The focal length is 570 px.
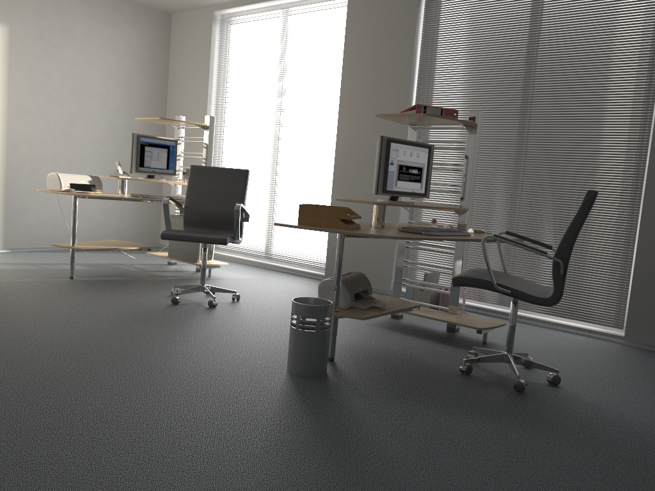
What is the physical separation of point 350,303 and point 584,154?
2409 mm

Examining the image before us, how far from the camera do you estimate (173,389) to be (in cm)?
254

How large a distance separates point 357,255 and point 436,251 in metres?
1.53

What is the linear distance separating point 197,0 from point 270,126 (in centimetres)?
177

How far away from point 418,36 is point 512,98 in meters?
1.10

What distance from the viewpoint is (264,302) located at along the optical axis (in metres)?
4.55

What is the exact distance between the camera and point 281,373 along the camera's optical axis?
2.86m

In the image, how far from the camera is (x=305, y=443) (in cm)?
211

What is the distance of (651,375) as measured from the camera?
133 inches

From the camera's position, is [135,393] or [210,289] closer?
[135,393]

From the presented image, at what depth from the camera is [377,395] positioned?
2669 millimetres

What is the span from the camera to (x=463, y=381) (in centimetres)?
297

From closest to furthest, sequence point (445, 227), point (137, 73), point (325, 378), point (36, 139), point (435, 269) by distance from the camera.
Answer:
point (325, 378) → point (445, 227) → point (435, 269) → point (36, 139) → point (137, 73)

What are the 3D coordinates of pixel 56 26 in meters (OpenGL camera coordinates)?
(-2.93, 2.37, -6.14)

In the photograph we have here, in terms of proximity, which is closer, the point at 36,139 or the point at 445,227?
the point at 445,227

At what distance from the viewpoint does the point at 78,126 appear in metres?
6.47

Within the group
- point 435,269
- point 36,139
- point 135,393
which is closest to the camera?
point 135,393

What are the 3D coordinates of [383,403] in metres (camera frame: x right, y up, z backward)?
(0.25, -0.72, -2.58)

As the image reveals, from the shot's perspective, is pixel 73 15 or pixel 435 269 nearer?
pixel 435 269

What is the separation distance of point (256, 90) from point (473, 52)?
260cm

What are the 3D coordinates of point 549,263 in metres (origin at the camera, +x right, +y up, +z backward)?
(1.77, -0.14, -4.53)

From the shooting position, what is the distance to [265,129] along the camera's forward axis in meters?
6.55

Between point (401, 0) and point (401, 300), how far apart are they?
3.06m
